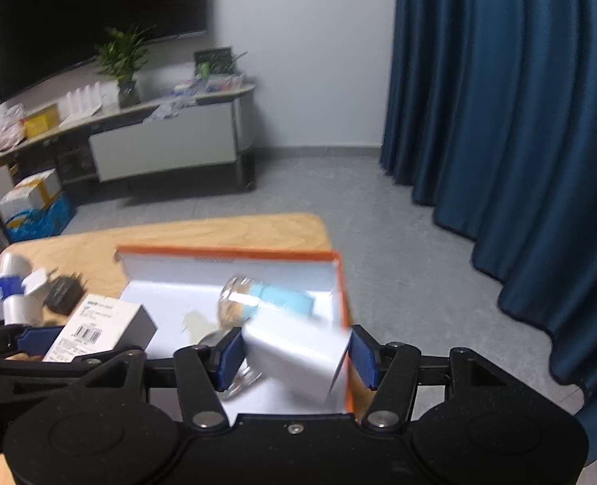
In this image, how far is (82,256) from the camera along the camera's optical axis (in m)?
0.332

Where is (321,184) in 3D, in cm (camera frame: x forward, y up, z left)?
(136.3, 27.0, -10.6)

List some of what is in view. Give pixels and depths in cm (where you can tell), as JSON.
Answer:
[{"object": "adapter box", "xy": [101, 327], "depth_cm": 13.3}, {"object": "toothpick holder", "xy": [277, 300]}, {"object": "orange-rimmed box", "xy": [228, 254], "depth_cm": 26.1}]

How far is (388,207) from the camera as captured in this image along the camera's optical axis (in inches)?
47.37

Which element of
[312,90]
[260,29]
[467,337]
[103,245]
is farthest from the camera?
[312,90]

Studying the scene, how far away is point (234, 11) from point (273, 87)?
1.544 feet

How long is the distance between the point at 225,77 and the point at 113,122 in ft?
1.721

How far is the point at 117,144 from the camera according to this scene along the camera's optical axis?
97.0 centimetres

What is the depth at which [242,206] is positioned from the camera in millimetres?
1193

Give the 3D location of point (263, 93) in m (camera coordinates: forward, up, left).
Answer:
(1.403, 0.769, 0.176)

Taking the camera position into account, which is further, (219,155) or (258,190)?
(258,190)

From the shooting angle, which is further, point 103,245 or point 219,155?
point 219,155

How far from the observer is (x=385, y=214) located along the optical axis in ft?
3.794

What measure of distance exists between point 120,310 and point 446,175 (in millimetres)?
1124

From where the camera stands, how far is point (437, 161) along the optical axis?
1.102m

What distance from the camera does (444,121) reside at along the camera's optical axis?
999 millimetres

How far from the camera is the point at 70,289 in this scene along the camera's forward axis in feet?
0.845

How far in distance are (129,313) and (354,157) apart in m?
1.647
